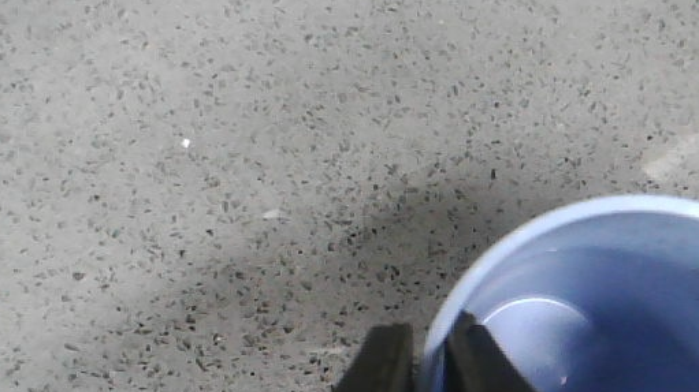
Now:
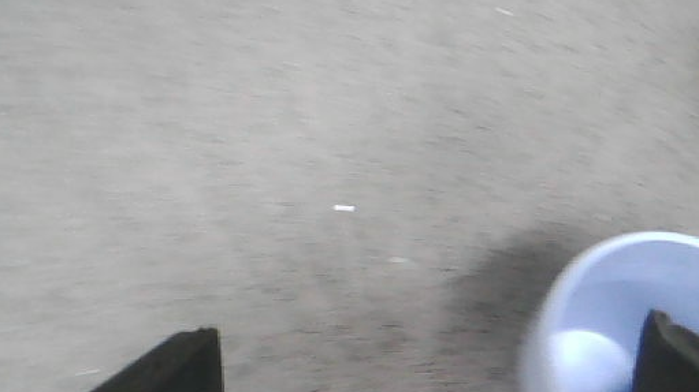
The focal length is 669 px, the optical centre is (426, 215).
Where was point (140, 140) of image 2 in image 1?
out of view
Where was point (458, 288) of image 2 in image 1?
[356, 249]
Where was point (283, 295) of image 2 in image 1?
[96, 280]
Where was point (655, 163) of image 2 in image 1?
[635, 43]
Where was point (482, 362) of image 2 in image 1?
hidden
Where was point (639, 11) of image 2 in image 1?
out of view
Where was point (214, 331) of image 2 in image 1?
on the gripper
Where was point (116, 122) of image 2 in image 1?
out of view
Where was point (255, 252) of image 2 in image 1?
[48, 218]
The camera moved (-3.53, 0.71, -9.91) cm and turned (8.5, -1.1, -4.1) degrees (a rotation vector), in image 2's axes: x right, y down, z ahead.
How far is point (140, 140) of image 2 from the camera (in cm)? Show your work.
Same point in image 1: out of view, so can't triangulate
Depth ~ 32.4 cm
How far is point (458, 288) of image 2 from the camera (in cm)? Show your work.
Same point in image 1: (356, 249)
Lens distortion: small
Without the rotation = (356, 249) rotated by (-8.5, 1.1, 4.1) degrees = (362, 345)
Shift in x = 362 - 458 = -96 px
Pixels from centre = 362 - 426 = -64 px
Depth = (focal length * move right - pixels from centre * move ahead) / shift = (669 * (-3.53) - (-64) * (-9.91)) / (-96) = (-2361.57 - 634.24) / (-96) = -2995.81 / (-96) = 31.2 cm
